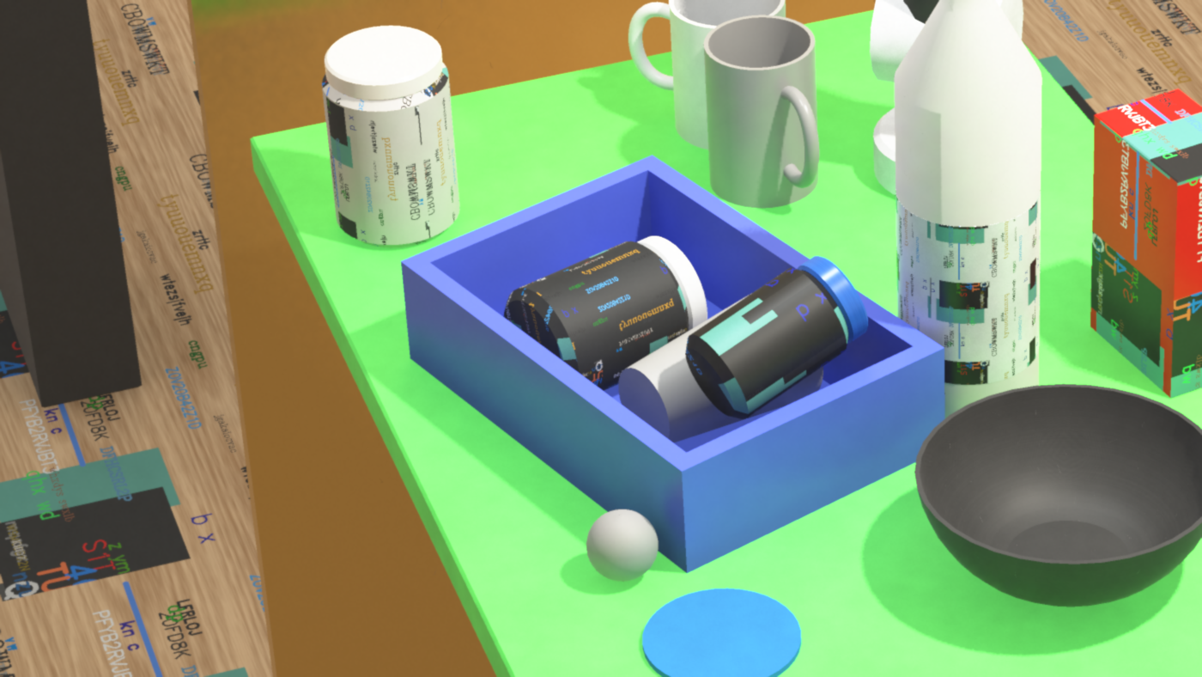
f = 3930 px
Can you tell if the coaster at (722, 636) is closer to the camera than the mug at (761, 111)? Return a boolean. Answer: true
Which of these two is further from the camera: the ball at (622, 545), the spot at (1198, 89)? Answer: the spot at (1198, 89)
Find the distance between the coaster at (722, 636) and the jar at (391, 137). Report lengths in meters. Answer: 0.49 meters
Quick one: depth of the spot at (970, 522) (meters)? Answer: 2.34 meters
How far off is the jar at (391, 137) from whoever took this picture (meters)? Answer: 2.61 meters
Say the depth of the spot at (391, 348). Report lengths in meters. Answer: 2.56 meters
